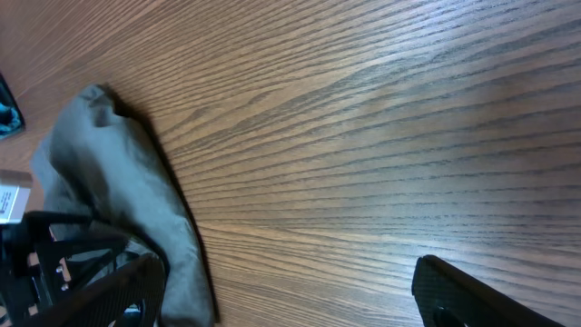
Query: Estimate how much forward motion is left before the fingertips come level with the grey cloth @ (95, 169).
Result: 228 mm
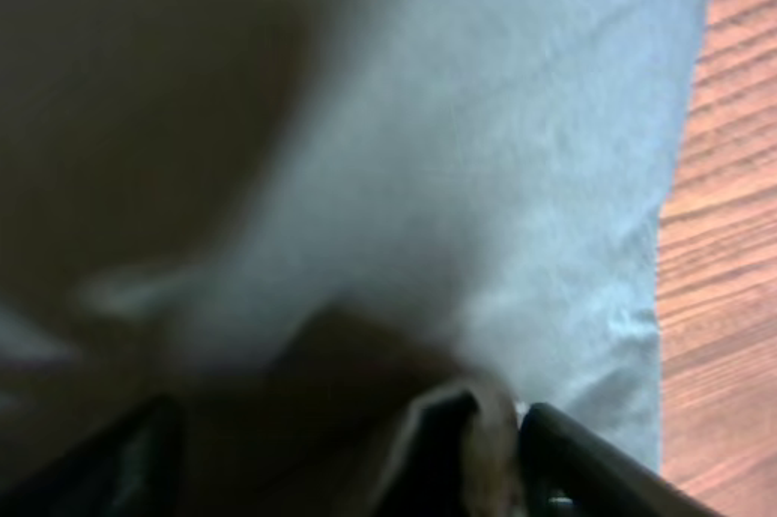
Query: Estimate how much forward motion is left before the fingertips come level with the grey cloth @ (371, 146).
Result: 38 mm
